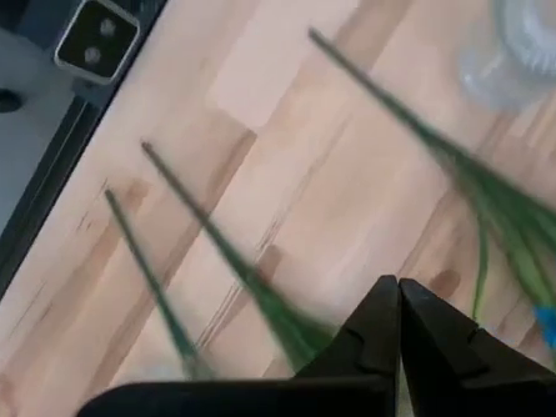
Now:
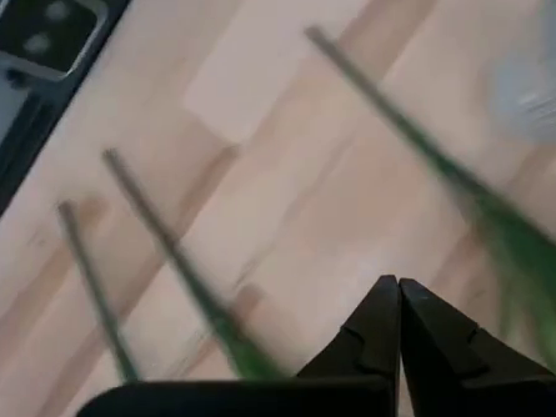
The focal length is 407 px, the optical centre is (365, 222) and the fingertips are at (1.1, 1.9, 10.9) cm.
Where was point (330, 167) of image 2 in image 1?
[333, 144]
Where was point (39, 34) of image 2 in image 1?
[93, 47]
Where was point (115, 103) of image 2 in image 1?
[149, 101]
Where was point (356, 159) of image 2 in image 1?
[355, 135]
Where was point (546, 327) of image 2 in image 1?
[517, 258]
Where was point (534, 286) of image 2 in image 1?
[505, 226]
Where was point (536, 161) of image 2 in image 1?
[499, 126]
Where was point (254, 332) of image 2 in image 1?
[279, 285]
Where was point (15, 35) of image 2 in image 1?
[80, 49]
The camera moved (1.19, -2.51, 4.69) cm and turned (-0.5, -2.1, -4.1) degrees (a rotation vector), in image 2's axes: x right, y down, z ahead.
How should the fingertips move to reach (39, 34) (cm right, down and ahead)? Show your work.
In image 1: (93, 47)
Lens distortion: small
Without the rotation = (93, 47) rotated by (0.5, 2.1, 4.1) degrees = (126, 29)
Shift in x = 126 - 39 = 87 px
Pixels from centre = 126 - 365 = -239 px
Depth = (focal length * move right - pixels from centre * move ahead) / shift = (407 * 1.19 - (-239) * 4.69) / 87 = (484.33 - (-1120.91)) / 87 = 1605.24 / 87 = 18.5 cm
Right of the camera ≈ -15.1 cm
Down from the camera ≈ -8.6 cm
From the fingertips = (right, down, depth) - fingertips = (-15.1, -8.6, 18.5) - (1.1, 1.9, 10.9) = (-16.2, -10.5, 7.6) cm
If I closed now, would that point be between the fingertips? no
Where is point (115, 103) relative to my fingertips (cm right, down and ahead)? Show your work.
In image 1: (149, 101)
Lens distortion: small
Without the rotation = (149, 101) rotated by (0.5, 2.1, 4.1) degrees = (176, 85)
Shift in x = 176 - 115 = 61 px
Pixels from centre = 176 - 365 = -189 px
Depth = (focal length * move right - pixels from centre * move ahead) / shift = (407 * 1.19 - (-189) * 4.69) / 61 = (484.33 - (-886.41)) / 61 = 1370.74 / 61 = 22.5 cm
Right of the camera ≈ -14.0 cm
Down from the camera ≈ -6.7 cm
From the fingertips = (right, down, depth) - fingertips = (-14.0, -6.7, 22.5) - (1.1, 1.9, 10.9) = (-15.1, -8.6, 11.6) cm
If I closed now, would that point be between the fingertips? no
